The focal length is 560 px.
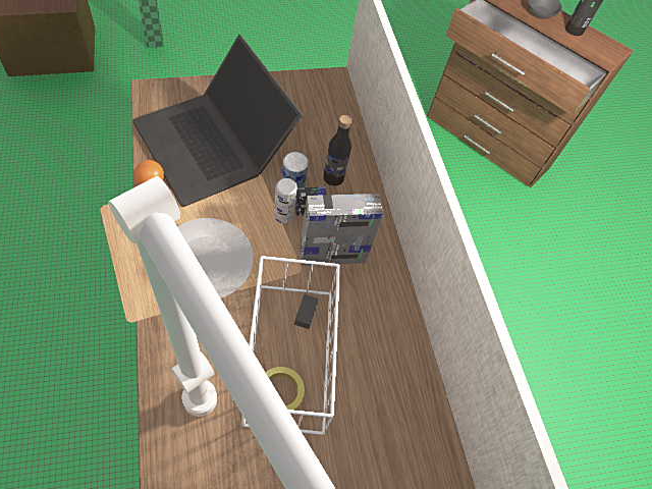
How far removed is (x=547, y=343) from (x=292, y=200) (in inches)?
59.53

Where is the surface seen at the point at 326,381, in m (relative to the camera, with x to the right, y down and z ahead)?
(0.000, 0.310, 1.275)

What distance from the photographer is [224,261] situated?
1408mm

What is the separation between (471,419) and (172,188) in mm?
931

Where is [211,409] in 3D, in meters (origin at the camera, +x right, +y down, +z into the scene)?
(-0.247, 0.354, 1.197)

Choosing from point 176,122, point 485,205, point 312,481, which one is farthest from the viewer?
point 485,205

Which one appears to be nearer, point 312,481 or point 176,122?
point 312,481

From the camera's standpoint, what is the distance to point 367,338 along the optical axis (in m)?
1.35

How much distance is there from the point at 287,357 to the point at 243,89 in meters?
0.77

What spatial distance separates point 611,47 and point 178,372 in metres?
2.15

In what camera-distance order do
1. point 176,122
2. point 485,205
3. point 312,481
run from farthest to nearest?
point 485,205, point 176,122, point 312,481

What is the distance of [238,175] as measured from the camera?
1.54 m

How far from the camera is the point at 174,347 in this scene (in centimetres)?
92.6

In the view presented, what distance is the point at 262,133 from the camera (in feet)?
5.05

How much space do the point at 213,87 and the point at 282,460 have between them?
1334 millimetres

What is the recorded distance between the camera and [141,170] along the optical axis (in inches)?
56.96

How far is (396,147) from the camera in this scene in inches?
57.70

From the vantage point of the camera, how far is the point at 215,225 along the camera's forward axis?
1.45 m

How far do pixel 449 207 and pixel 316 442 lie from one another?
57.5cm

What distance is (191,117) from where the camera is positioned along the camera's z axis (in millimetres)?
1635

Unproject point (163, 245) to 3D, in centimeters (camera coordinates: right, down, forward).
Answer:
(-17.8, 0.0, 60.7)

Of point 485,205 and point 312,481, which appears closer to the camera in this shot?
point 312,481
